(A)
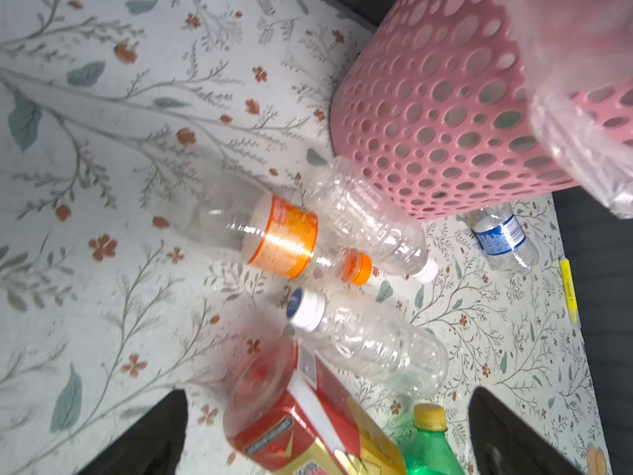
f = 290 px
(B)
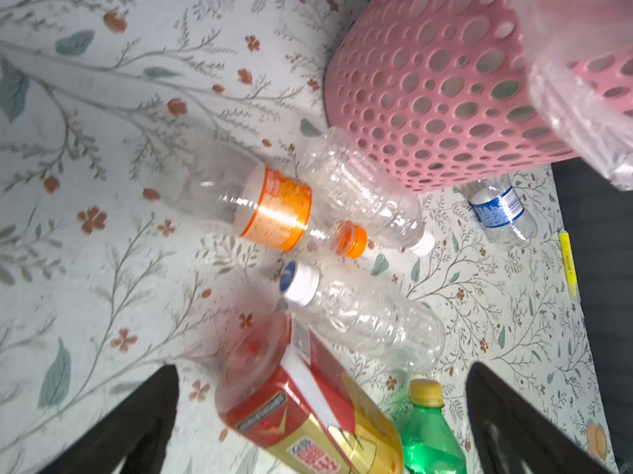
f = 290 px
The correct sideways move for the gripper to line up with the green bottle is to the right.
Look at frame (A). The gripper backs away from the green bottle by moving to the left.
